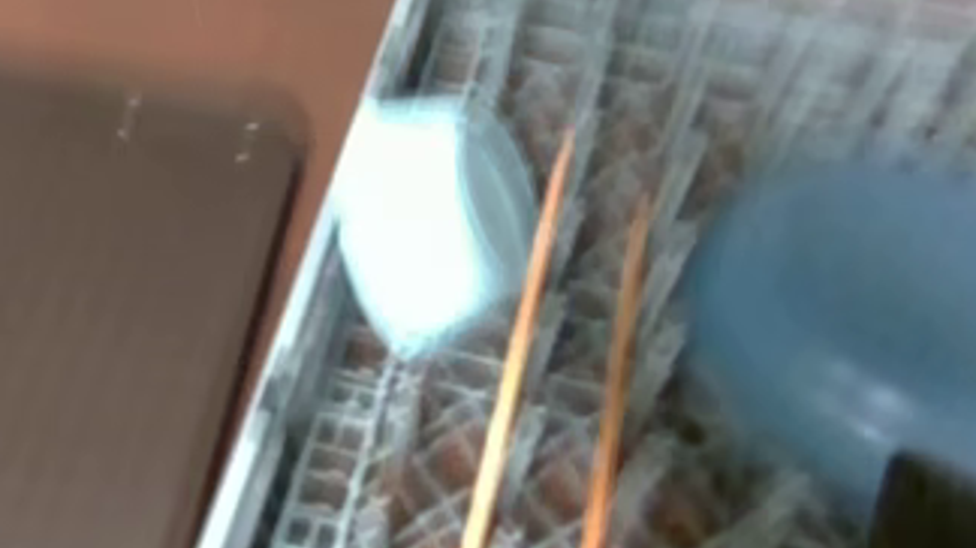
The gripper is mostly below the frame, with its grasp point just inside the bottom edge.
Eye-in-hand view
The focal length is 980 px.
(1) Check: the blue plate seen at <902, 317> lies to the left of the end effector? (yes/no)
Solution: No.
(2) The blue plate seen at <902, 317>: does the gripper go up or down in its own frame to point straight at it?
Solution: Down.
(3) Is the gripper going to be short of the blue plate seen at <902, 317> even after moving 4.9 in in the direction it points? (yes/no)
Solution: Yes.
